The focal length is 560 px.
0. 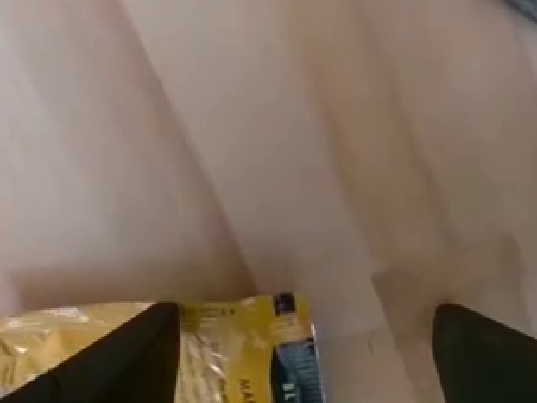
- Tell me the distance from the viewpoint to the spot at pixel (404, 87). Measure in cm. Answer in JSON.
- {"result_cm": 9.0}
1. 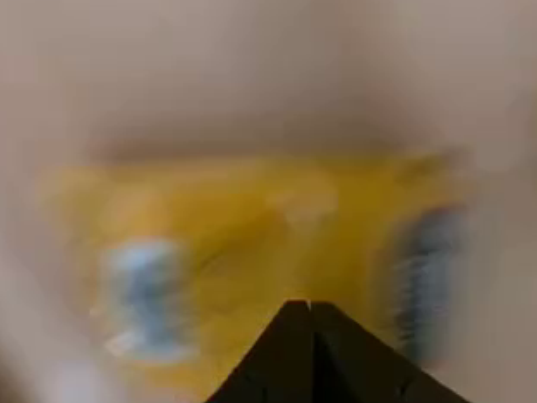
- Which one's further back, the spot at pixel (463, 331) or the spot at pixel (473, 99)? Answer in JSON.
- {"result": "spot at pixel (463, 331)"}
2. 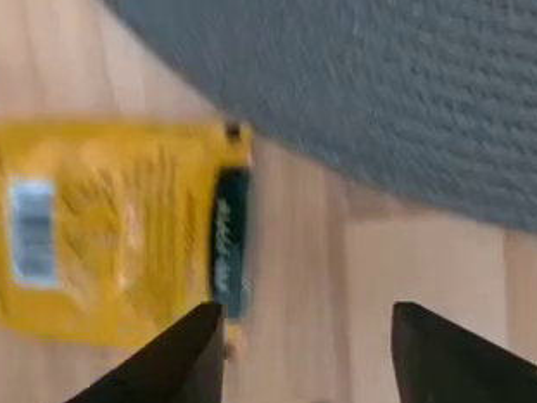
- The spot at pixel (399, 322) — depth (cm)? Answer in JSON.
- {"result_cm": 10.1}
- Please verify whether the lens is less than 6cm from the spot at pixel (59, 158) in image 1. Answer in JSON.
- {"result": false}
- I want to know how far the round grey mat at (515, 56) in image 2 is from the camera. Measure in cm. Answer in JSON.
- {"result_cm": 14.0}
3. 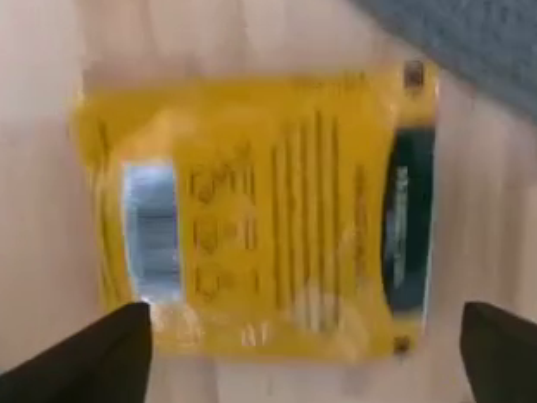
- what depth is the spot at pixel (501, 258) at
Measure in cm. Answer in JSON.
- {"result_cm": 12.4}
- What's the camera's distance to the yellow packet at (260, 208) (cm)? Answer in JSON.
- {"result_cm": 11.5}
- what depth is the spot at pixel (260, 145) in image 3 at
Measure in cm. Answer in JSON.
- {"result_cm": 11.3}
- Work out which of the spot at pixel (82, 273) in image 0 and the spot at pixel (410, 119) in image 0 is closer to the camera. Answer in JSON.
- {"result": "spot at pixel (410, 119) in image 0"}
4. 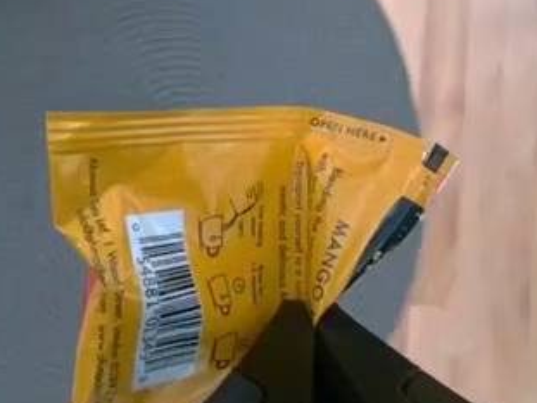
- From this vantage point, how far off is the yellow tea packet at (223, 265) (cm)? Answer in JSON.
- {"result_cm": 10.7}
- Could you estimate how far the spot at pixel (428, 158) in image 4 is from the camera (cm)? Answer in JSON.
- {"result_cm": 10.7}
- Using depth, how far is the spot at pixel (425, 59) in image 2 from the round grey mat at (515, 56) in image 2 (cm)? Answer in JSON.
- {"result_cm": 2.2}
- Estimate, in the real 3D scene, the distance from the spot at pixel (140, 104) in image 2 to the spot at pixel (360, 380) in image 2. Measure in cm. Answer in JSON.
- {"result_cm": 9.7}
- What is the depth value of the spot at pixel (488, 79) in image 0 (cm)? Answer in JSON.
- {"result_cm": 8.7}
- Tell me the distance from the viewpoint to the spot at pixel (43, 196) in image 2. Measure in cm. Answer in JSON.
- {"result_cm": 14.8}
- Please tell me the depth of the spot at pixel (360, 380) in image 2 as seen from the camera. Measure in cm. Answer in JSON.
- {"result_cm": 15.5}
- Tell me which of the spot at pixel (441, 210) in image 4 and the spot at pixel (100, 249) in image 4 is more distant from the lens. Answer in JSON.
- {"result": "spot at pixel (441, 210) in image 4"}
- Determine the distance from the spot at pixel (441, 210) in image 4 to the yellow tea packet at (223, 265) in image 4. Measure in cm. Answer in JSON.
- {"result_cm": 35.1}
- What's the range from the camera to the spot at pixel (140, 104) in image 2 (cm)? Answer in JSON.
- {"result_cm": 15.3}
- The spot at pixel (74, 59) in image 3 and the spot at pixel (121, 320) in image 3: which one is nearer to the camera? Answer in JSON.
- {"result": "spot at pixel (121, 320) in image 3"}
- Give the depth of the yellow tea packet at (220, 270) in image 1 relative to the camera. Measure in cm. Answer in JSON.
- {"result_cm": 11.0}
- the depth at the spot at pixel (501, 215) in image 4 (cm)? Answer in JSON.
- {"result_cm": 46.4}
